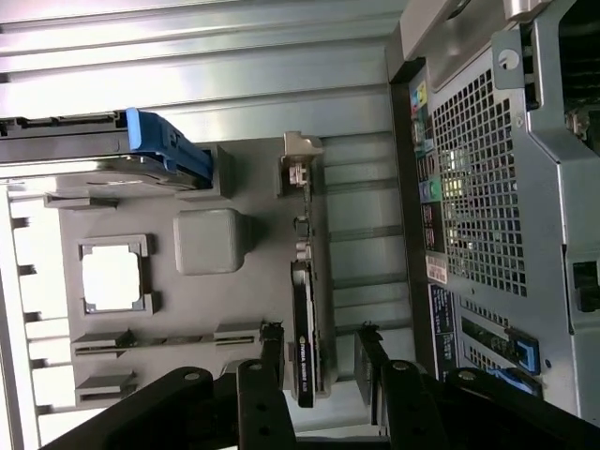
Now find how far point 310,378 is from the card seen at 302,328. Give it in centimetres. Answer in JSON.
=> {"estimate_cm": 3.3}
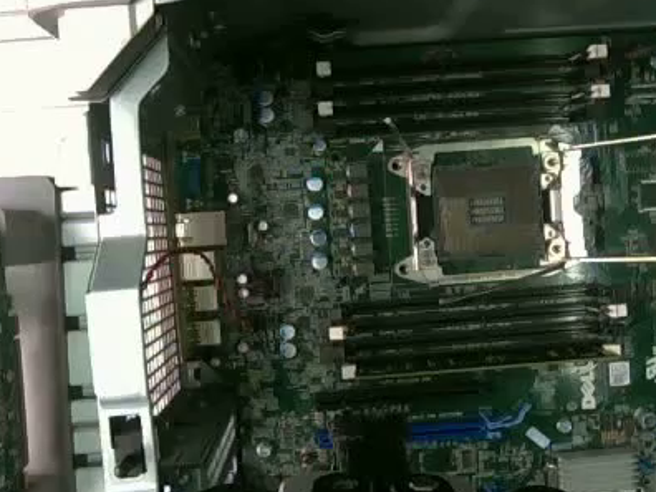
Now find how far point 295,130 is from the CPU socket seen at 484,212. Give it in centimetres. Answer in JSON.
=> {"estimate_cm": 11.1}
